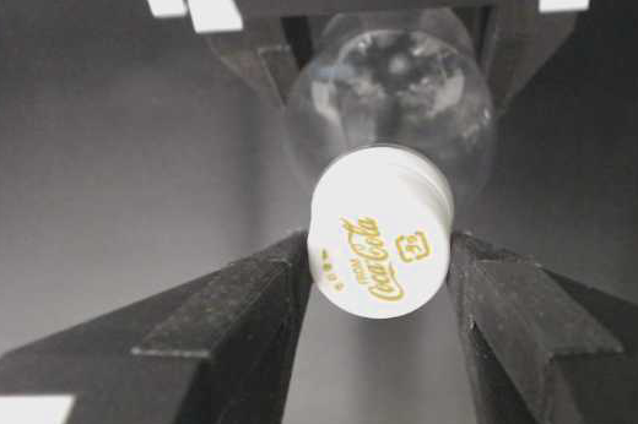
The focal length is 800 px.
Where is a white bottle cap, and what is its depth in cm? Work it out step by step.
Position in the image: (382, 246)
Edge pixels: (373, 317), (385, 146)
Size in pixels = sqrt((385 - 373)^2 + (317 - 146)^2) = 171 px
True size ≈ 3.9 cm
Depth = focal length * true size / size in pixels = 800 * 3.9 / 171 = 18.2 cm
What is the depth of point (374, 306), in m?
0.177
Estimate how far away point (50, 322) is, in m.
0.407
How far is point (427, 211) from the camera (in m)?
0.172
